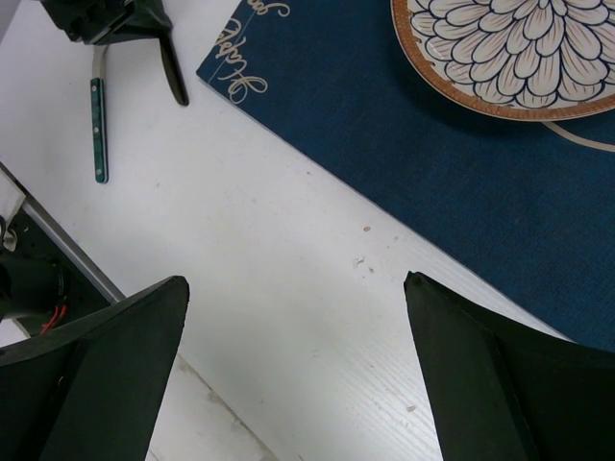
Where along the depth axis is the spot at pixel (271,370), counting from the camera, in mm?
Approximately 331 millimeters

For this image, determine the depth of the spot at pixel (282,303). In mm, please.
Approximately 331 millimeters

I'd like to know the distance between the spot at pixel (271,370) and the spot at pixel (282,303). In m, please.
Approximately 0.059 meters

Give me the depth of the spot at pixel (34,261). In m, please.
Approximately 0.400 meters

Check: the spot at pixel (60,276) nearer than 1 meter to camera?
Yes

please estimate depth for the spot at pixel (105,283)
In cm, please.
Approximately 40.4 centimeters

